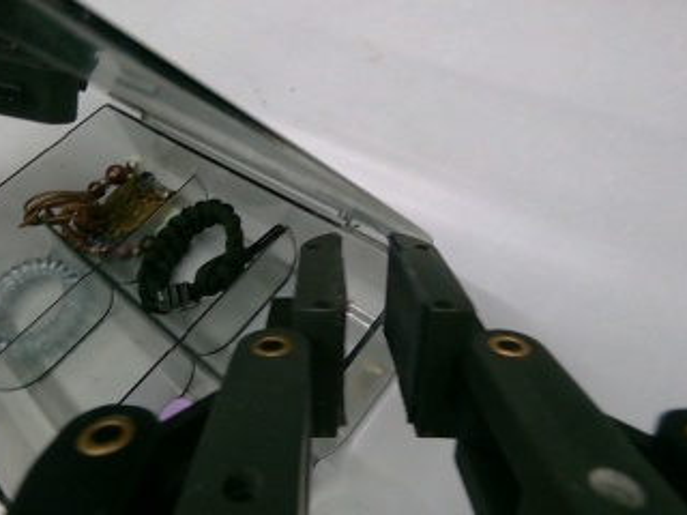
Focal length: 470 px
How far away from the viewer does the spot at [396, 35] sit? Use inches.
Roughly 11.3 in.
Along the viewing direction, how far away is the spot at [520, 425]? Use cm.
Roughly 5.7 cm.
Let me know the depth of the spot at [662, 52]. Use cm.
Roughly 23.8 cm.
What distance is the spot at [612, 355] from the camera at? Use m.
Roughly 0.159 m.
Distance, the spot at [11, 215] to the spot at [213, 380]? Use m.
Roughly 0.127 m.
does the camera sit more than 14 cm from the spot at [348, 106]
Yes.
